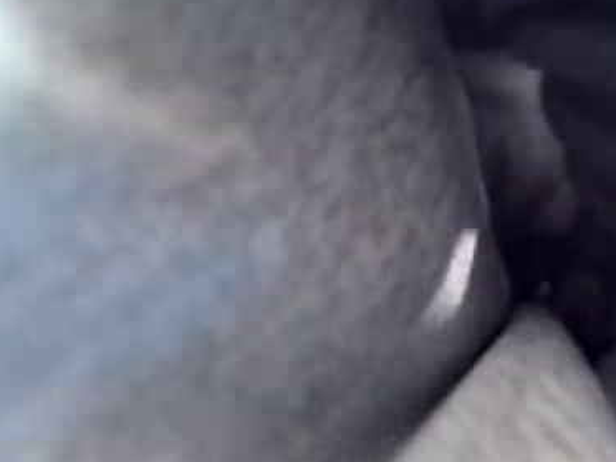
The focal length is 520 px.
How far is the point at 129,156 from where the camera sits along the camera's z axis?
0.058 metres

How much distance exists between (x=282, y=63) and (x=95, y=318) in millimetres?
37

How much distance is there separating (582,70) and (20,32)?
0.206 feet

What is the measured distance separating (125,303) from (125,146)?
0.053 feet

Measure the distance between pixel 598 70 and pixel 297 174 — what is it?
0.037 m

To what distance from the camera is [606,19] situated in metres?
0.054

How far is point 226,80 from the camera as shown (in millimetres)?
66

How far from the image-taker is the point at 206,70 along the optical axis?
6.5 centimetres

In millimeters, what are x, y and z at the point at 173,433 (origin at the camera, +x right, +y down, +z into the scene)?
(-12, 18, 48)

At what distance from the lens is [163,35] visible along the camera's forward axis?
0.065m

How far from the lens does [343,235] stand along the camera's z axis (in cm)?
6.2

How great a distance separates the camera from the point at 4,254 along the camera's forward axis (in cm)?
5.2

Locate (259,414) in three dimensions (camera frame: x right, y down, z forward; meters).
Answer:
(-0.005, 0.018, 0.051)

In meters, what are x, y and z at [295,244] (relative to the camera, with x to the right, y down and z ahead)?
(-0.001, 0.002, 0.060)

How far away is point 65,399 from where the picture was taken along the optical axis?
4.8cm

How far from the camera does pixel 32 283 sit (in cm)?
5.2

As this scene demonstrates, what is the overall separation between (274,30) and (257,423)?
4.7 centimetres
